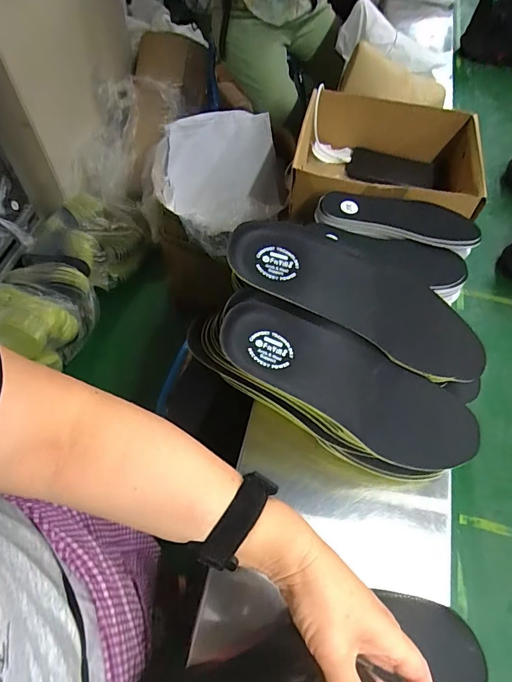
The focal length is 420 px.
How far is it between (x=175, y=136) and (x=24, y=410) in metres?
1.187

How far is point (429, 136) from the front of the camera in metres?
0.751

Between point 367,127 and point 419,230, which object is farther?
point 367,127

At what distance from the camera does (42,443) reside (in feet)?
0.794

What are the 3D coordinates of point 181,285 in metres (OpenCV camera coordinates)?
(-0.226, -0.167, 1.281)

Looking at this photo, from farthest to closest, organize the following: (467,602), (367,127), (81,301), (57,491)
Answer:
1. (81,301)
2. (367,127)
3. (467,602)
4. (57,491)

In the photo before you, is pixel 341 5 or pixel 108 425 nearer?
pixel 108 425

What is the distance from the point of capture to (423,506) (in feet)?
1.483

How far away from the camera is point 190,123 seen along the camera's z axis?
3.993 feet

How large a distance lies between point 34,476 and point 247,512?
13.3 centimetres

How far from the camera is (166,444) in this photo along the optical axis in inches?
11.21

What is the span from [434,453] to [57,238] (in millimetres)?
1267

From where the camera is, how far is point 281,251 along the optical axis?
1.379ft

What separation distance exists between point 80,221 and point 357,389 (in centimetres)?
119.4

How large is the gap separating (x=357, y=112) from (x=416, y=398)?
1.823 ft

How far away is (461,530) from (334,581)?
274mm

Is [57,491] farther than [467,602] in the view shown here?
No

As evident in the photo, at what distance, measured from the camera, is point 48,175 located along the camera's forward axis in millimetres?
1347

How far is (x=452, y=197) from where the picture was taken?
56.2cm

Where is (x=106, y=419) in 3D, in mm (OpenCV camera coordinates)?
(-98, 51, 276)

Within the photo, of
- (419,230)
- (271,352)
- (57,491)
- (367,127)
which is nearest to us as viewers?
(57,491)

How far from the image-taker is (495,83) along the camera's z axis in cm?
95.0

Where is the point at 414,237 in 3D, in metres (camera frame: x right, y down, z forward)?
(0.205, -0.133, 0.543)
